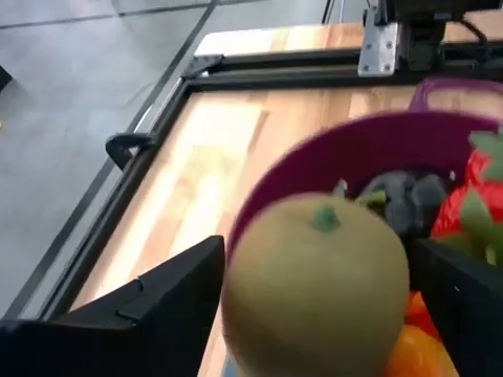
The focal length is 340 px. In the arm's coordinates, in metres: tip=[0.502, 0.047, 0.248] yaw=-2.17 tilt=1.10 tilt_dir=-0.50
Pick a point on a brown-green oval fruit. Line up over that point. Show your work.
Brown-green oval fruit: pixel (315, 278)
Going straight down, the gripper lands at: (320, 250)
Offset right in the picture ≈ 0.000 m
Offset up in the picture ≈ -0.019 m
Picture right, in the arm's axes = (cos(yaw), sin(yaw)) = (cos(-2.17), sin(-2.17)) = (-0.564, -0.826)
Picture up, in the arm's axes = (-sin(yaw), cos(yaw)) = (0.826, -0.564)
Move = offset right * picture right + offset up * picture up = 0.000 * (-0.564, -0.826) + (-0.019) * (0.826, -0.564) = (-0.016, 0.011) m
Goal = tip + move = (0.502, 0.047) + (-0.016, 0.011) = (0.486, 0.058) m
Distance to move = sqrt((-0.016)^2 + 0.011^2) = 0.019 m
Lined up before moving (within 0.02 m)? 0.019 < 0.02, so yes
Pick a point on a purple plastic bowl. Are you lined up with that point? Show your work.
Purple plastic bowl: pixel (371, 157)
Going straight down, the gripper lands at: (320, 250)
Offset right in the picture ≈ 0.028 m
Offset up in the picture ≈ 0.078 m
Picture right, in the arm's axes = (cos(yaw), sin(yaw)) = (cos(-2.17), sin(-2.17)) = (-0.564, -0.826)
Picture up, in the arm's axes = (-sin(yaw), cos(yaw)) = (0.826, -0.564)
Move = offset right * picture right + offset up * picture up = 0.028 * (-0.564, -0.826) + 0.078 * (0.826, -0.564) = (0.049, -0.067) m
Goal = tip + move = (0.502, 0.047) + (0.049, -0.067) = (0.551, -0.020) m
Distance to move = sqrt(0.049^2 + (-0.067)^2) = 0.083 m
Lined up (within 0.02 m)? 0.083 >= 0.02, so no
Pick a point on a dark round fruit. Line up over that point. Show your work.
Dark round fruit: pixel (406, 199)
Going straight down, the gripper lands at: (320, 250)
Offset right in the picture ≈ 0.037 m
Offset up in the picture ≈ 0.040 m
Picture right, in the arm's axes = (cos(yaw), sin(yaw)) = (cos(-2.17), sin(-2.17)) = (-0.564, -0.826)
Picture up, in the arm's axes = (-sin(yaw), cos(yaw)) = (0.826, -0.564)
Move = offset right * picture right + offset up * picture up = 0.037 * (-0.564, -0.826) + 0.040 * (0.826, -0.564) = (0.012, -0.053) m
Goal = tip + move = (0.502, 0.047) + (0.012, -0.053) = (0.514, -0.006) m
Distance to move = sqrt(0.012^2 + (-0.053)^2) = 0.054 m
Lined up before moving (within 0.02 m)? 0.054 >= 0.02, so no
